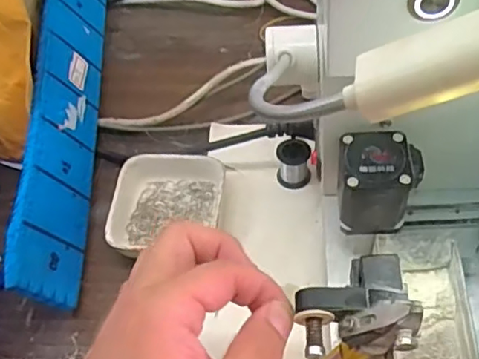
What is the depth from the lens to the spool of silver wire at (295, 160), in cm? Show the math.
Opposite edges: (293, 138), (293, 189)
Real size parallel to the image plane ~ 4.0 cm
Size in pixels = 189 - 138 = 51 px
Focal length ~ 580 px
Depth = focal length * real size / size in pixels = 580 * 4.0 / 51 = 45.5 cm
